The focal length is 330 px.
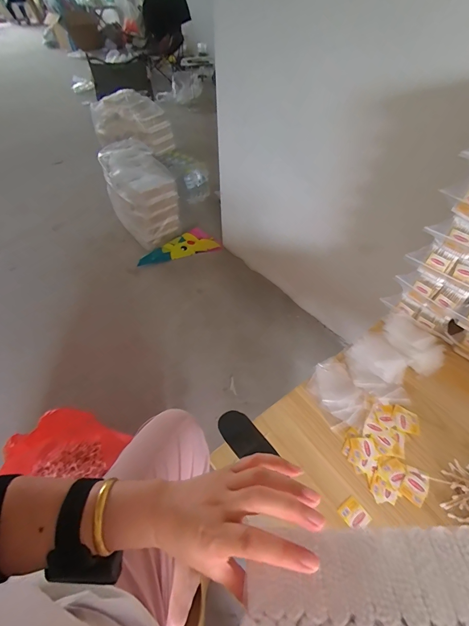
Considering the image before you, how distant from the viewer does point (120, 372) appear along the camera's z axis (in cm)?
131.0

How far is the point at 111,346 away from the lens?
1.327 m

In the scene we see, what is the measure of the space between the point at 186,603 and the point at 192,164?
2185 mm

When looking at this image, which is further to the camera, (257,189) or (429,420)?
(257,189)

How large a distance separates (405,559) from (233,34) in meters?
1.430

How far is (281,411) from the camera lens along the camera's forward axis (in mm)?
674

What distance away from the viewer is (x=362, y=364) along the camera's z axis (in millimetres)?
714

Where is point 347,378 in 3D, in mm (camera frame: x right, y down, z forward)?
(247, 141, 709)

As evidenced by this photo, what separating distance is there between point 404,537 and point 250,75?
1420 millimetres

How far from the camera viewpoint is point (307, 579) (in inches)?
10.21

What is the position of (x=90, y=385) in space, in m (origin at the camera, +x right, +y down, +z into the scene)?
(-0.552, 0.278, 1.292)

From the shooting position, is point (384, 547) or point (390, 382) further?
point (390, 382)

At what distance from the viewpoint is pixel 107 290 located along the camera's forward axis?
163.5 centimetres

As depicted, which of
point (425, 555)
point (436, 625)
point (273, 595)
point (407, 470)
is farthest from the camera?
point (407, 470)

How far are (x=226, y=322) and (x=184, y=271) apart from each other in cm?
35.3

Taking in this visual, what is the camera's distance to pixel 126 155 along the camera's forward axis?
1799 mm

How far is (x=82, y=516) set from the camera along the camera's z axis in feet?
1.069

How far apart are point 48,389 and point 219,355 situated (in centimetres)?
69.0

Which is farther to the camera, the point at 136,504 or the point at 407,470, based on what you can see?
the point at 407,470

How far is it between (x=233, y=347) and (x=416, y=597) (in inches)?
51.16

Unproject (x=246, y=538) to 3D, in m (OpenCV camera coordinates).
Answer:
(0.009, 0.165, 0.248)

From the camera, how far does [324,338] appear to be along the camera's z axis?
4.615 feet

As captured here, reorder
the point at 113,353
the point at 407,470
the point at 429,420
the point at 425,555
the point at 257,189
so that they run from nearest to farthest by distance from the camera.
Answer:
1. the point at 425,555
2. the point at 407,470
3. the point at 429,420
4. the point at 113,353
5. the point at 257,189
